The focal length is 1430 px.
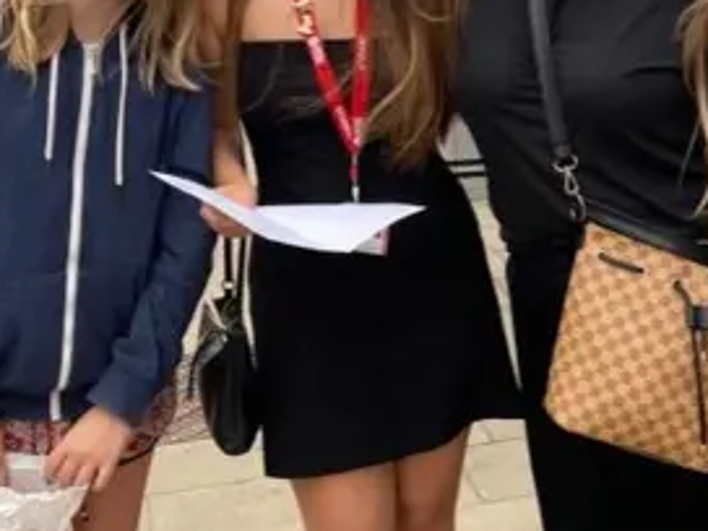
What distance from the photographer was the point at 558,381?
7.06ft

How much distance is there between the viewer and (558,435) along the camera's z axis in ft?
7.68

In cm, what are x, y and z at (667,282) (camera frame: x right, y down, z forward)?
(45, 2, 204)

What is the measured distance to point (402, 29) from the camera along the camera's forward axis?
215 cm

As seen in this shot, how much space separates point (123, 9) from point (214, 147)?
0.24 m

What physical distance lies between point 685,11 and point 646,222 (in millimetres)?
316

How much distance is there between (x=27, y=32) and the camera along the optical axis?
1992 millimetres

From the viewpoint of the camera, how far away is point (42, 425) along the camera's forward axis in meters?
2.14

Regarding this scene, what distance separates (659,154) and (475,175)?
3.63m

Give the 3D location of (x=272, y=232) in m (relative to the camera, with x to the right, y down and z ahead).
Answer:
(-0.11, -0.05, 1.97)

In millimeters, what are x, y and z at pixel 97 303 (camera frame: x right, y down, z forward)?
(-368, 54, 2094)

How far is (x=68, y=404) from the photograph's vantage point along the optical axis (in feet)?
7.02

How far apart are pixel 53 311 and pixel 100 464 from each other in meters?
0.24

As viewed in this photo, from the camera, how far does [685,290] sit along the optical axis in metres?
2.04

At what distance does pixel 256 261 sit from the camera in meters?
2.27

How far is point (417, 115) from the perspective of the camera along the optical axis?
2.13 m

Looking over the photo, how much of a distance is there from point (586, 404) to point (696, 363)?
178mm

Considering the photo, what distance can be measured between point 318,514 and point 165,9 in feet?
2.76
